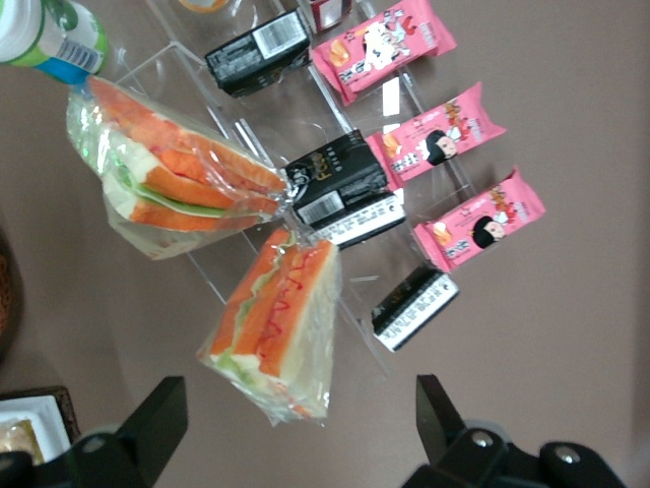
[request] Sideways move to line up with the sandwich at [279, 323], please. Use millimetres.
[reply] left: 17 mm
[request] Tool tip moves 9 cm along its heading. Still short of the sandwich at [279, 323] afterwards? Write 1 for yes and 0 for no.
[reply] 0
